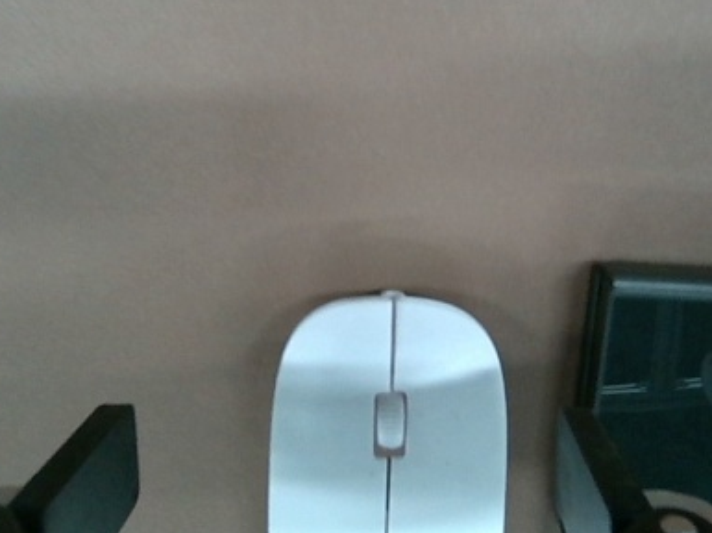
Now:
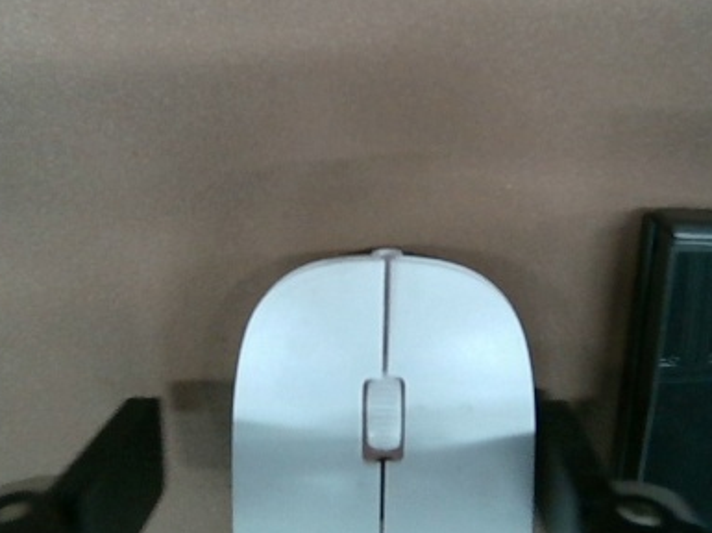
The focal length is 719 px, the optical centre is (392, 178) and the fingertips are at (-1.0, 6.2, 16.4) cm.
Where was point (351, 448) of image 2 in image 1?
[364, 446]
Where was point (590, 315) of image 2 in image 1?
[547, 347]
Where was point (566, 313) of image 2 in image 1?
[532, 345]
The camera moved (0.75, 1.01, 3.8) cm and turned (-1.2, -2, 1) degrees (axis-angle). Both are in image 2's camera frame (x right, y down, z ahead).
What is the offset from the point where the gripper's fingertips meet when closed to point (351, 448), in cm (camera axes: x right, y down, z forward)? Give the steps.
In image 1: (364, 446)
Lens distortion: small
Without the rotation = (364, 446) rotated by (1.2, 2, -1) degrees = (394, 429)
Shift in x = 394 - 351 = 43 px
Pixels from centre = 394 - 392 = 2 px
Depth = (focal length × move right - pixels from centre × move ahead) / shift = (719 × 0.75 - 2 × 3.8) / 43 = (539.25 - 7.6) / 43 = 531.65 / 43 = 12.4 cm
Right of the camera = (x - centre x) × depth / focal length = (351 - 392) × 12.4 / 719 = -0.7 cm
Down from the camera = (y - centre y) × depth / focal length = (448 - 178) × 12.4 / 719 = 4.7 cm
From the fingertips = (right, down, depth) - fingertips = (-0.7, 4.7, 12.4) - (-1.0, 6.2, 16.4) = (0.3, -1.5, -4.0) cm
Between the fingers? no
